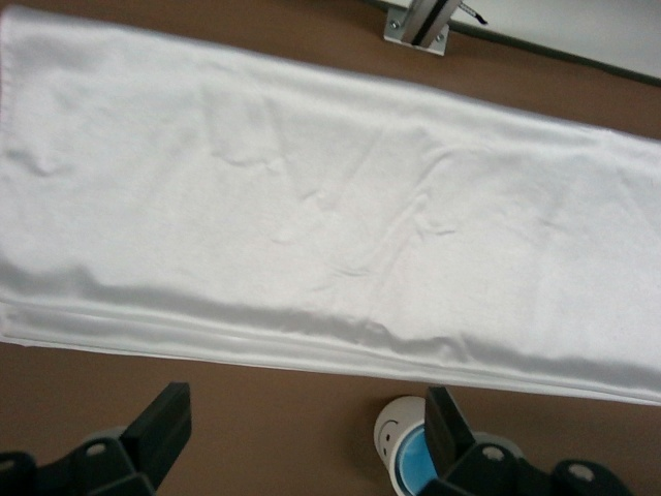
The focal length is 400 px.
Of the surface at (243, 292) and the cup @ (415, 468), the camera is farther from the surface at (243, 292).
The distance between the lens and the mug @ (398, 439) is 39.2 centimetres.
The range from the camera to the surface at (404, 207) is 48.2 centimetres.
Comparing the surface at (329, 71) and the surface at (137, 448), the smaller distance from the camera belongs to the surface at (137, 448).
The depth at the surface at (559, 115) is 51.7 centimetres.
The depth of the surface at (185, 80) is 45.4 centimetres.
Measured point to point, the mug @ (398, 439) and the cup @ (415, 468) are 3.0 centimetres apart.
The distance from the surface at (329, 71) to the surface at (134, 183) is 26.0 centimetres.
